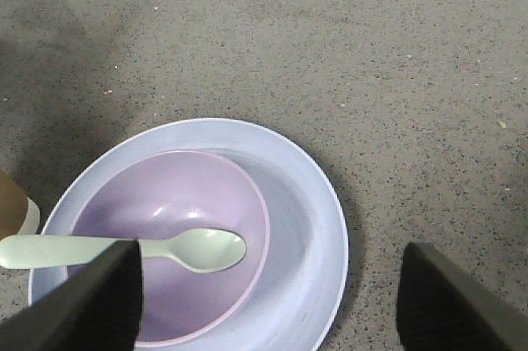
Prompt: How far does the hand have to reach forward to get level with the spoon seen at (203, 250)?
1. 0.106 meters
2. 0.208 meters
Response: 2. 0.208 meters

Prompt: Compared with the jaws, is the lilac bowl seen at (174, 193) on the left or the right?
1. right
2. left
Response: 2. left

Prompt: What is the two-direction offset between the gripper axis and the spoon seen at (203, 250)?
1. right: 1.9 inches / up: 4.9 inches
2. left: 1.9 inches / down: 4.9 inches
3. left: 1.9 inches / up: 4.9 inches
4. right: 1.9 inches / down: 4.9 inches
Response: 2. left: 1.9 inches / down: 4.9 inches

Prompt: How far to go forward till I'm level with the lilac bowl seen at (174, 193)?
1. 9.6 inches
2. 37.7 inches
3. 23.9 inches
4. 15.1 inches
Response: 1. 9.6 inches

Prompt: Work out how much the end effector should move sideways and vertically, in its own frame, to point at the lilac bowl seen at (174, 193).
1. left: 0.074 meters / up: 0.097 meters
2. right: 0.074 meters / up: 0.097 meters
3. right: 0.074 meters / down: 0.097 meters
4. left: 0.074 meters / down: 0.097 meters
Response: 4. left: 0.074 meters / down: 0.097 meters

